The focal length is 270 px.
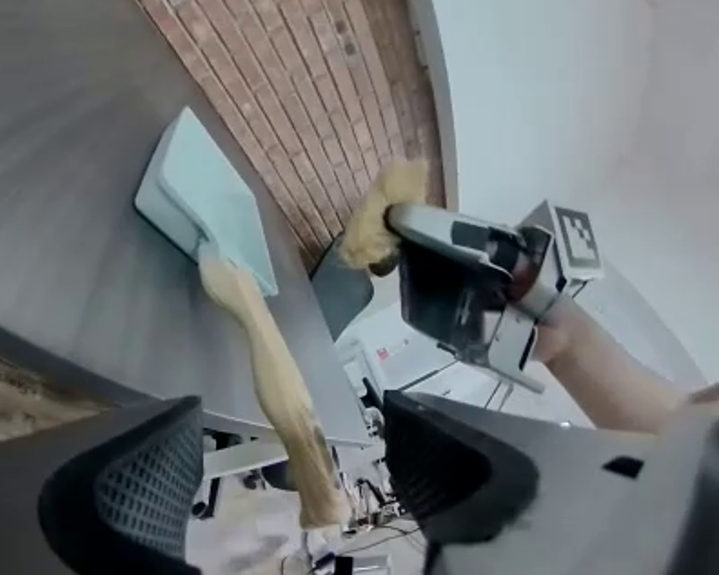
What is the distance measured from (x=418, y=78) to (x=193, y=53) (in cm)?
70.6

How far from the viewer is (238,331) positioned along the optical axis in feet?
0.69

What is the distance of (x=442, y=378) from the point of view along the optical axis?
8.295ft

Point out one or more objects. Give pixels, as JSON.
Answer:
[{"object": "pan", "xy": [202, 196]}]

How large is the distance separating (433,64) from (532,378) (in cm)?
90.7

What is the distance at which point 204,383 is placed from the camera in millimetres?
138

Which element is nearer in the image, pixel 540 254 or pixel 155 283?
pixel 155 283

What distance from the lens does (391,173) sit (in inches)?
8.50

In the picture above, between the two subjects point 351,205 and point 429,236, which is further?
point 351,205

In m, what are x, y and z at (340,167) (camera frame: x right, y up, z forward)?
(-0.056, 0.426, 0.926)

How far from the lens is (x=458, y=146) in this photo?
2.983ft

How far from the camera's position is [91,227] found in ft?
0.30

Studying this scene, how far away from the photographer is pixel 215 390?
145 millimetres

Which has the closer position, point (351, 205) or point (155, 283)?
point (155, 283)

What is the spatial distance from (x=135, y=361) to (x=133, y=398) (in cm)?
1.8

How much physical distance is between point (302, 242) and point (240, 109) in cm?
57.0

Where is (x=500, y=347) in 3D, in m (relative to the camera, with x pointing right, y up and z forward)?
(0.102, -0.043, 0.195)

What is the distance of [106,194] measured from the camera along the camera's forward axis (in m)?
0.11
